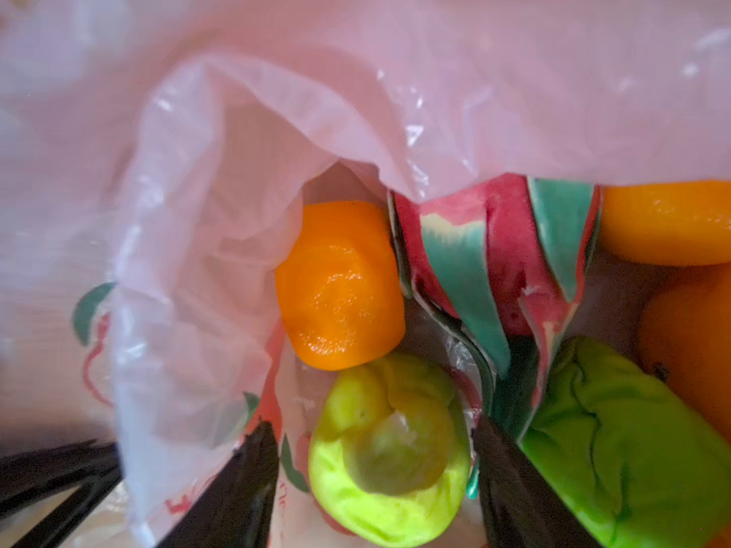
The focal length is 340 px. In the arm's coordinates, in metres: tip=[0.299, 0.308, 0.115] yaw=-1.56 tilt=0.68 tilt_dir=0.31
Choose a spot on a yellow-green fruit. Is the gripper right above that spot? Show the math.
Yellow-green fruit: pixel (387, 463)
Where the gripper would land: (399, 395)
Gap right in the picture ≈ -0.003 m
Gap up in the picture ≈ -0.021 m
Picture right, in the arm's axes = (cos(yaw), sin(yaw)) = (cos(-1.56), sin(-1.56)) = (0.011, -1.000)
Picture up, in the arm's axes = (-sin(yaw), cos(yaw)) = (1.000, 0.011)
Move = gap right × picture right + gap up × picture up = -0.003 × (0.011, -1.000) + (-0.021) × (1.000, 0.011) = (-0.021, 0.003) m
New position = tip + move = (0.299, 0.308) + (-0.021, 0.003) = (0.278, 0.311) m
Distance to move = √((-0.021)² + 0.003²) = 0.021 m
Lined up (within 0.02 m)? 0.021 ≥ 0.02, so no
